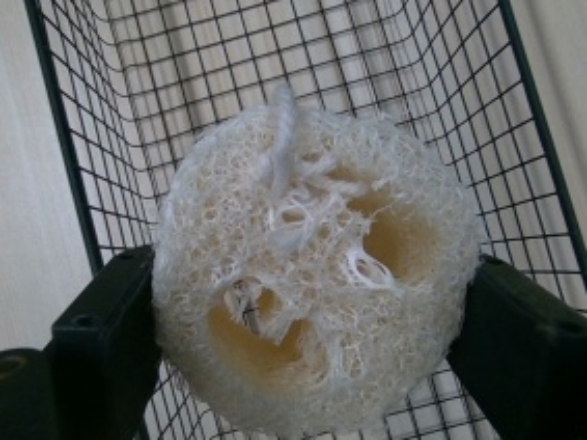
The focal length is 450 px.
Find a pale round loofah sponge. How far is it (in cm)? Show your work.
Location: (322, 227)
Endpoints: (261, 428), (356, 118)
Span in pixels = sqrt((356 - 261)**2 + (428 - 118)**2) = 324 px
True span ~ 5.1 cm
Depth = focal length * true span / span in pixels = 450 * 5.1 / 324 = 7.1 cm
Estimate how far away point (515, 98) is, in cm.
21.5
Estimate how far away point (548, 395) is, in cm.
6.4
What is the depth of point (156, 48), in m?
0.22
